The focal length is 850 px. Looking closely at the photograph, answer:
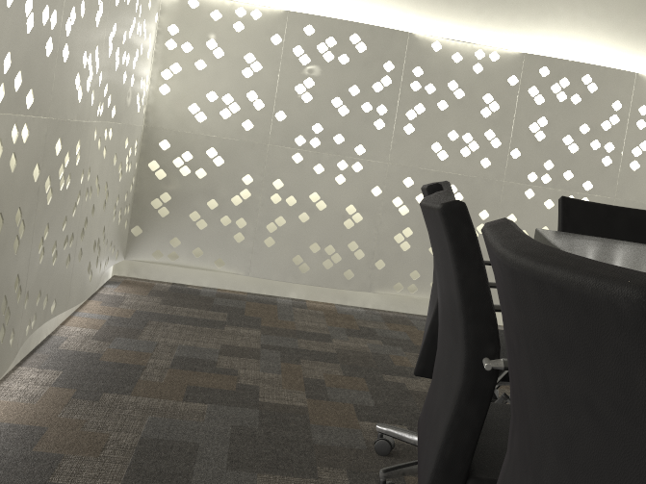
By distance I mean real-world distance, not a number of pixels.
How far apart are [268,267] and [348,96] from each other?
923mm

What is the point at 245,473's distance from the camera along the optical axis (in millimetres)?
2075

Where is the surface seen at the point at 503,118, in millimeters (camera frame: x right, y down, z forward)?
(902, -617, 4208)

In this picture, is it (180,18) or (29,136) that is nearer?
(29,136)

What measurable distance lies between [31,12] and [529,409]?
1.69 metres

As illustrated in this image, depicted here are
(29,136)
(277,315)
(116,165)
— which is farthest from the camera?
(277,315)

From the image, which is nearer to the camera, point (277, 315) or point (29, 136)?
point (29, 136)

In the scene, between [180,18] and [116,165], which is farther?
[180,18]

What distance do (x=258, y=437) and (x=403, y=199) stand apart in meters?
2.10

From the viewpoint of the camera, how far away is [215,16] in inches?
165

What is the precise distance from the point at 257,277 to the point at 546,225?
1483 millimetres

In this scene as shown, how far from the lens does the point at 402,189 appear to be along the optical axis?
4211 millimetres

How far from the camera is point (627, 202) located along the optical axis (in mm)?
4294

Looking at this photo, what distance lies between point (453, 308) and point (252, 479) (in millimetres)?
992

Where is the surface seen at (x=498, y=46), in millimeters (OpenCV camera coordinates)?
(900, -1005, 4301)

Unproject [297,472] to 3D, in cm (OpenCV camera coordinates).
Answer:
(-6, 56, 212)

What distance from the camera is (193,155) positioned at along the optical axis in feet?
13.5

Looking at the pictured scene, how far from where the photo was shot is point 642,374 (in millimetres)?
539

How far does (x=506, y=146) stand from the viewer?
13.9 feet

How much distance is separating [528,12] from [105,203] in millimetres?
2337

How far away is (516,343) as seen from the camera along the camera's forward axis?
79 centimetres

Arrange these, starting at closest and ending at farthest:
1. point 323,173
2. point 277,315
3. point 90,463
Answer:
point 90,463 < point 277,315 < point 323,173

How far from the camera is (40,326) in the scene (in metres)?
2.92
